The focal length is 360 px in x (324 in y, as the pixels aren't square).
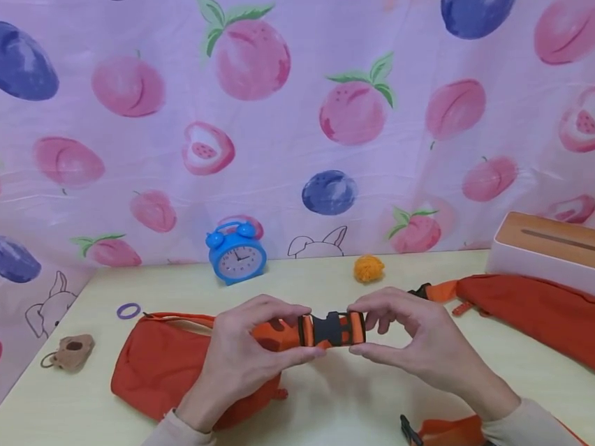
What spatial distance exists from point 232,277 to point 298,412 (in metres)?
0.301

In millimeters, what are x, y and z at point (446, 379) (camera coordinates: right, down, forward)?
(152, 177, 369)

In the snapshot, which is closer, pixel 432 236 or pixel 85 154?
pixel 85 154

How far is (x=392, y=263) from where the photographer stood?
744 mm

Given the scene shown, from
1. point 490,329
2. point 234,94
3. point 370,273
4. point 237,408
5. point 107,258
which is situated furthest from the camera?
point 107,258

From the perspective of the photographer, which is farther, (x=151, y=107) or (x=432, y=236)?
(x=432, y=236)

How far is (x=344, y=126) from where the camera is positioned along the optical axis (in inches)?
22.73

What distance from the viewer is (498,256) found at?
2.093 feet

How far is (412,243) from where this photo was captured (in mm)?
723

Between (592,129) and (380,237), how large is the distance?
36.4 centimetres

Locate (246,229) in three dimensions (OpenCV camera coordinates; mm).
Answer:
(-97, 13, 688)

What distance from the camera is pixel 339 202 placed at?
0.671m

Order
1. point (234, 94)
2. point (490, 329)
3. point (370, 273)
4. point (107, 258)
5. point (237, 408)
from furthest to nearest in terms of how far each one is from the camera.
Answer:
point (107, 258) > point (370, 273) > point (490, 329) > point (234, 94) > point (237, 408)

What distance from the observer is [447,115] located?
54.1 centimetres

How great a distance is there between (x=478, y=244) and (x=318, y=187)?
0.355 m

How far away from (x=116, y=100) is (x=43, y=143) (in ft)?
0.453

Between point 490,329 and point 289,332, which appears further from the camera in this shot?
point 490,329

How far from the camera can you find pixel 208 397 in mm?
366

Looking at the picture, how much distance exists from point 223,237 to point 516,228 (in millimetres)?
522

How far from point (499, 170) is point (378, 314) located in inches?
14.89

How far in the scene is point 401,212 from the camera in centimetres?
66.2

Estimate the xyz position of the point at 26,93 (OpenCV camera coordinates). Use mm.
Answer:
(-370, -196, 489)

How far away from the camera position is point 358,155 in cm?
61.5
